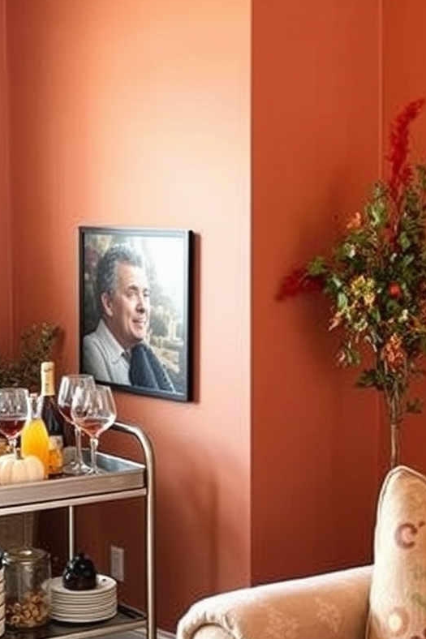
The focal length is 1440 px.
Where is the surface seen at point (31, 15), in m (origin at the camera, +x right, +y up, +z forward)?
(-0.57, 0.95, 4.61)

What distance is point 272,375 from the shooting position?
13.1 ft

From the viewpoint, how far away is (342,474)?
4198mm

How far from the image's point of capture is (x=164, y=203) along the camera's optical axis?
417cm

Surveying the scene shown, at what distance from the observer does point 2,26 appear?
4.69 meters

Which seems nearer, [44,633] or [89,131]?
[44,633]

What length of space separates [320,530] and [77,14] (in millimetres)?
1717

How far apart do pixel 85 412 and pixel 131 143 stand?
1.04 metres

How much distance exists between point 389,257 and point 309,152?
45 cm

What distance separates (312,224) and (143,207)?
0.52 metres

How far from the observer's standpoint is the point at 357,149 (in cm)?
415

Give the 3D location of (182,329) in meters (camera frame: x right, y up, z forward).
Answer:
(-0.09, -0.03, 4.12)

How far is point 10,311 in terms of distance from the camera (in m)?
4.75

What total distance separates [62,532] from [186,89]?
156 centimetres

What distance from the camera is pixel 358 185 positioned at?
415 centimetres

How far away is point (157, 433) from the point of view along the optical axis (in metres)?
4.26

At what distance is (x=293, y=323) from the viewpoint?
4.02 meters

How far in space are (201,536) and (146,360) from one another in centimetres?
54

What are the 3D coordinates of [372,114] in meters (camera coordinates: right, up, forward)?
(0.46, 0.59, 4.18)
